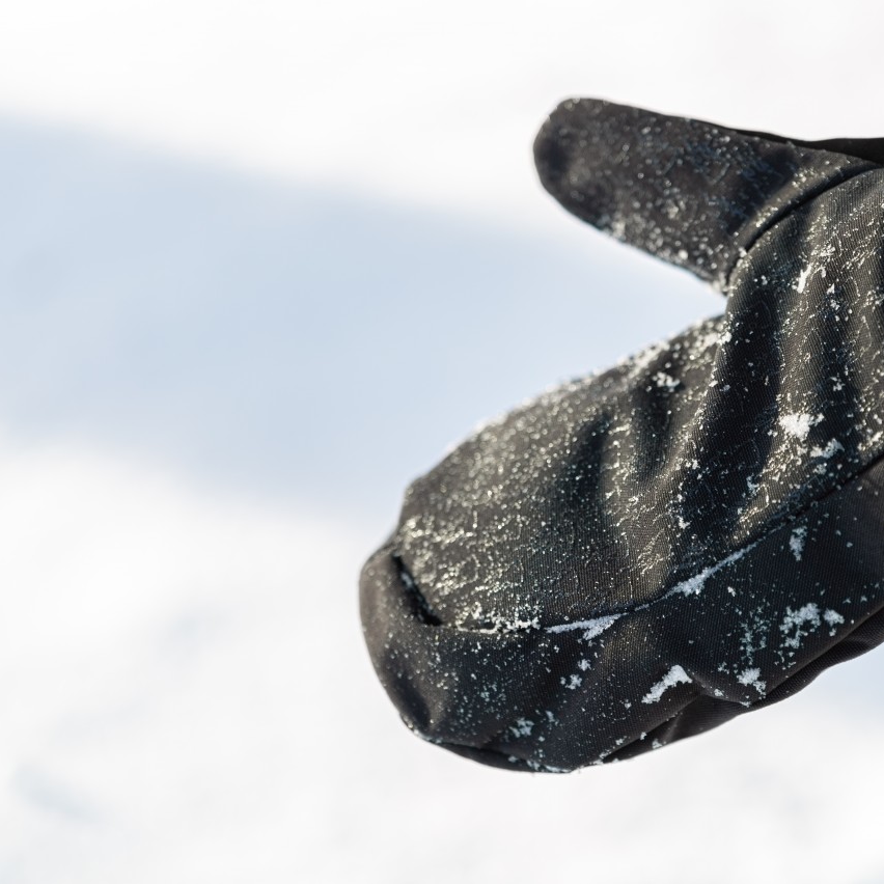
Operator: depth from camera for the glove thumb at <679, 182>
Robot: Depth: 47.6 centimeters.
Operator: how wide the glove thumb at <679, 182> is?
Robot: Approximately 4.3 centimeters.
Operator: how long is the thing, the glove thumb at <679, 182>
Robot: I'd say 10.3 centimeters.
